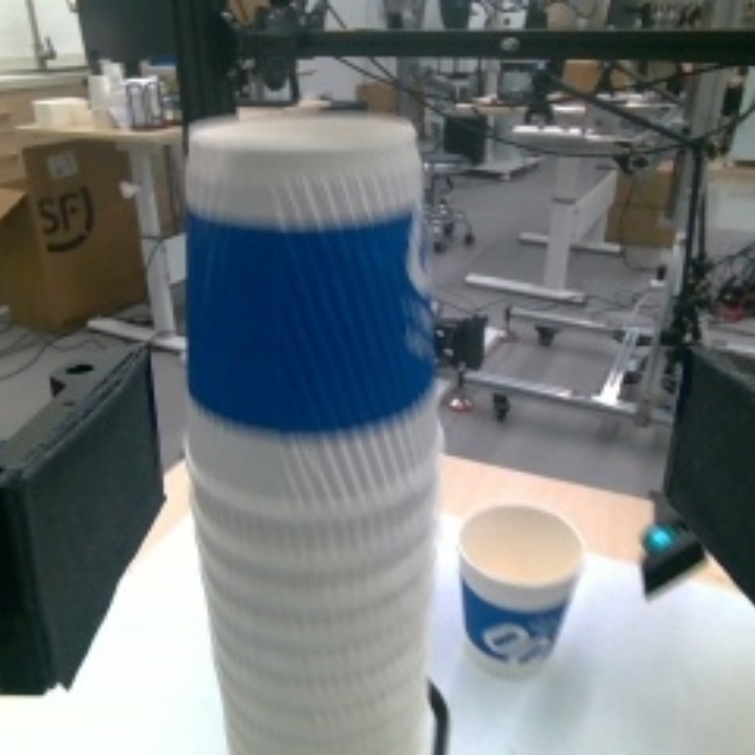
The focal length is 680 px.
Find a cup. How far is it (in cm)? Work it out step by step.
Location: (520, 545)
Edge pixels: (522, 508), (522, 674)
Size in pixels = 674 − 508 = 166 px
Real size ≈ 10.6 cm
Depth = focal length × real size / size in pixels = 680 × 10.6 / 166 = 43.4 cm
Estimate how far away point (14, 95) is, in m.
2.562
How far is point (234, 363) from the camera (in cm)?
16.6
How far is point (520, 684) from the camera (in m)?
0.442
